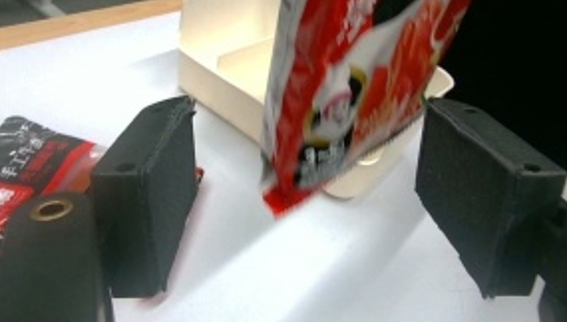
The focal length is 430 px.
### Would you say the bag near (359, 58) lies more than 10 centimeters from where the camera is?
yes

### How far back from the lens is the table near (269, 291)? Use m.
It's 0.288 meters away.

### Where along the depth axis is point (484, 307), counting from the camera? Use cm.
Somewhere near 32.6 centimeters.

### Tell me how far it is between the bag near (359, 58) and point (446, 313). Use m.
I'd say 0.212 meters.

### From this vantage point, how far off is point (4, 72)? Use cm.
Somewhere near 38.1 centimeters.

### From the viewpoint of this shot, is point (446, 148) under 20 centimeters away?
yes

